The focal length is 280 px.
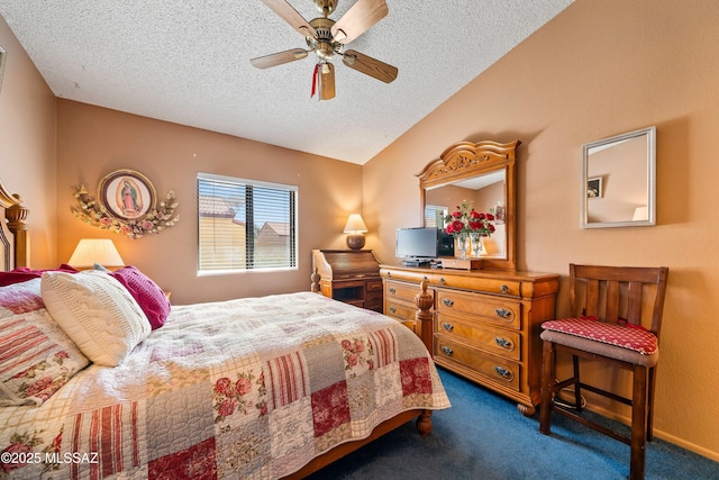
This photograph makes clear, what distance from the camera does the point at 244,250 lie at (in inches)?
134

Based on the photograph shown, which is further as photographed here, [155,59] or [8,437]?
[155,59]

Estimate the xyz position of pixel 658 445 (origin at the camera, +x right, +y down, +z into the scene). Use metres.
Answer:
(1.77, 1.22, 1.64)

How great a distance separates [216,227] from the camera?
3.21 m

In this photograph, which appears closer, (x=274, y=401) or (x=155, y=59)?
(x=274, y=401)

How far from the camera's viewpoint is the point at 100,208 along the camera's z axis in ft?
8.31

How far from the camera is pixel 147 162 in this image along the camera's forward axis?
2771 mm

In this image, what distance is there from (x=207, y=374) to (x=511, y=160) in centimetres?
262

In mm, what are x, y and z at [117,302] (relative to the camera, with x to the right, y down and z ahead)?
(-1070, 278, 1228)

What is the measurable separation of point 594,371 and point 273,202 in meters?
3.52

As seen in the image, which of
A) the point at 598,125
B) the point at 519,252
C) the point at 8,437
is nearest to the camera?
the point at 8,437

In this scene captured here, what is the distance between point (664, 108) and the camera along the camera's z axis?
170cm

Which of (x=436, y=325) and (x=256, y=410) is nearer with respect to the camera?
(x=256, y=410)

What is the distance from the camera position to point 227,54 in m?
2.14

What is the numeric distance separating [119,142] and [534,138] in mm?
3754

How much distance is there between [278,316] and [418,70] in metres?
2.40

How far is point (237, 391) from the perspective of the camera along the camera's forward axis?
1084 mm

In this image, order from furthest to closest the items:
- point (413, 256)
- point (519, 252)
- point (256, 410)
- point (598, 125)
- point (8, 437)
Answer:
point (413, 256) → point (519, 252) → point (598, 125) → point (256, 410) → point (8, 437)

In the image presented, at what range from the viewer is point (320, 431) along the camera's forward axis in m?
1.27

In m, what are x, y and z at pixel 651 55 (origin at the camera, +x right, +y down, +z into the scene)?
(1.82, -1.15, 1.74)

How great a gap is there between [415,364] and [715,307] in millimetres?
1694

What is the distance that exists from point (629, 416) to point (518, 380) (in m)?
0.68

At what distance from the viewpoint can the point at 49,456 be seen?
2.56ft
